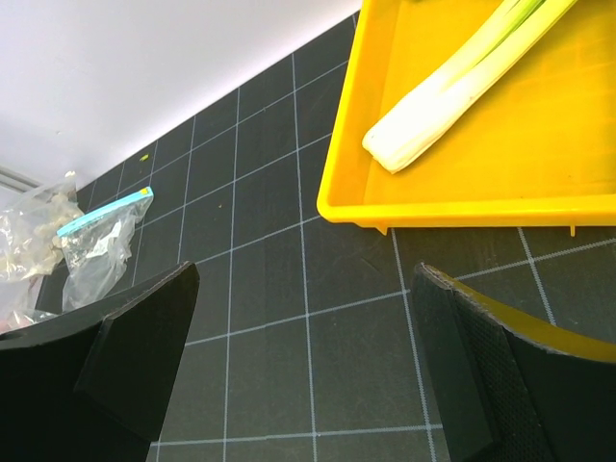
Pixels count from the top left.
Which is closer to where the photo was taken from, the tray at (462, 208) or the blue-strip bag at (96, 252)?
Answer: The tray
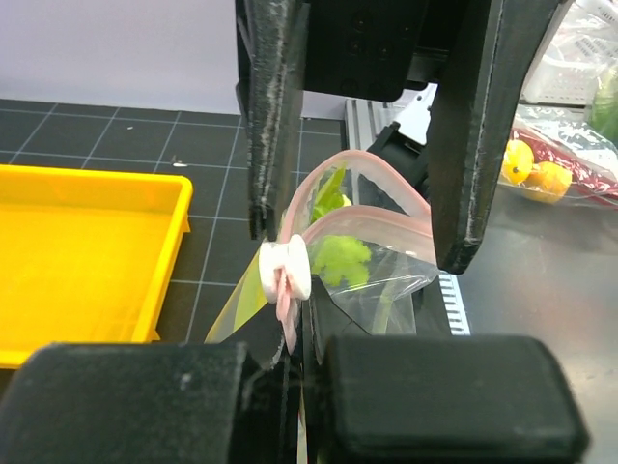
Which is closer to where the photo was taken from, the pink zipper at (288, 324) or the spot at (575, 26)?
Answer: The pink zipper at (288, 324)
